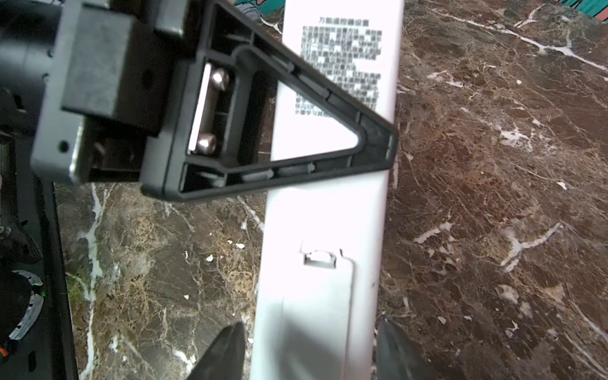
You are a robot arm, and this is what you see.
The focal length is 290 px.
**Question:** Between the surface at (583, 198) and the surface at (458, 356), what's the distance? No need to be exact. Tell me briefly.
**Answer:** approx 188 mm

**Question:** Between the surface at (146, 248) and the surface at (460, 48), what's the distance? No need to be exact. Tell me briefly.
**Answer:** approx 451 mm

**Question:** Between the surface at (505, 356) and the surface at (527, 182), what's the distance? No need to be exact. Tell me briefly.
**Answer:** approx 155 mm

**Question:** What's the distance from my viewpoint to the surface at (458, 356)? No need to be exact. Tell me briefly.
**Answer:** 228 mm.

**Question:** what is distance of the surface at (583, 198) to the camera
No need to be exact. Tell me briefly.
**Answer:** It's about 272 mm away.

